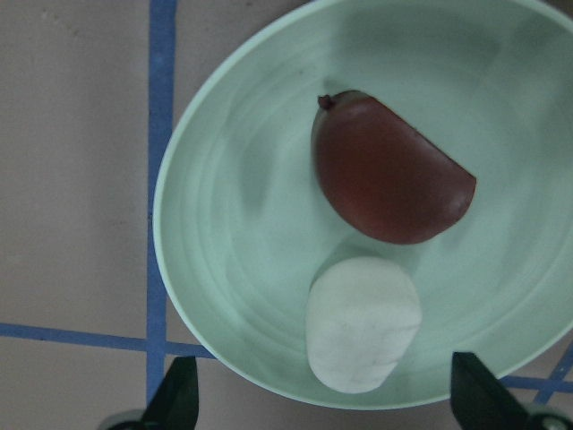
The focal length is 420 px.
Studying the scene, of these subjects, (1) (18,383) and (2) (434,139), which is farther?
(1) (18,383)

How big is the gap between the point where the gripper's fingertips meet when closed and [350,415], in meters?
0.126

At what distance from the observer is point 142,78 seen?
0.164 meters

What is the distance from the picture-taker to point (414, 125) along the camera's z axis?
17.2 centimetres

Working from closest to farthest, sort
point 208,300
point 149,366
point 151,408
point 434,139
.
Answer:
point 151,408, point 434,139, point 208,300, point 149,366

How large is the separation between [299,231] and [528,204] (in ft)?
0.344

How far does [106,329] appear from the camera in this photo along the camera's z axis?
226 mm

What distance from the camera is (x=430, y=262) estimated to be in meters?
0.204

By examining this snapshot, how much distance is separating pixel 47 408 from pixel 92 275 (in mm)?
114

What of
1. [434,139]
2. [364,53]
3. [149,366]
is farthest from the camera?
[149,366]

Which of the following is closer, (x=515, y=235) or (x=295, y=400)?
(x=515, y=235)

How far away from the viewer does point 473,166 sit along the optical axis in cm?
18.1

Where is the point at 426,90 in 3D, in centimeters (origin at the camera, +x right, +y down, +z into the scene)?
(5.5, -5.0, 16.5)

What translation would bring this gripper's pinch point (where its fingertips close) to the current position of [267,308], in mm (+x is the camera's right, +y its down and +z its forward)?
(-24, -10, 52)

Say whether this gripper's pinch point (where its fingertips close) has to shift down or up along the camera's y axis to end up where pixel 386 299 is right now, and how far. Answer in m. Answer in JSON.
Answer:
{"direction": "up", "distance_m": 0.023}

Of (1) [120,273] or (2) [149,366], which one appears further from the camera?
(2) [149,366]

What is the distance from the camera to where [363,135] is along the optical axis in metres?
0.136

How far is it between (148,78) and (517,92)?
0.145 metres

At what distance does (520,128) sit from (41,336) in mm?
260

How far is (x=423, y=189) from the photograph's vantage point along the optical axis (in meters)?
0.142

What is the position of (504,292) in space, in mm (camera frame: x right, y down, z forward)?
(108, 38, 208)

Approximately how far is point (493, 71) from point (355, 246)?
93 millimetres

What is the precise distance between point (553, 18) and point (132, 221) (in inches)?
7.14

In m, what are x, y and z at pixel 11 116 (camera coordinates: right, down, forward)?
(-0.114, -0.041, 0.170)

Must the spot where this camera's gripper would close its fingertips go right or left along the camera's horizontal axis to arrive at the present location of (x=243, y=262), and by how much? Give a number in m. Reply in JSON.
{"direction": "left", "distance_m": 0.034}

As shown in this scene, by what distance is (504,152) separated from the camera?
17.8 cm

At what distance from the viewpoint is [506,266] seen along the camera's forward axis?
0.668ft
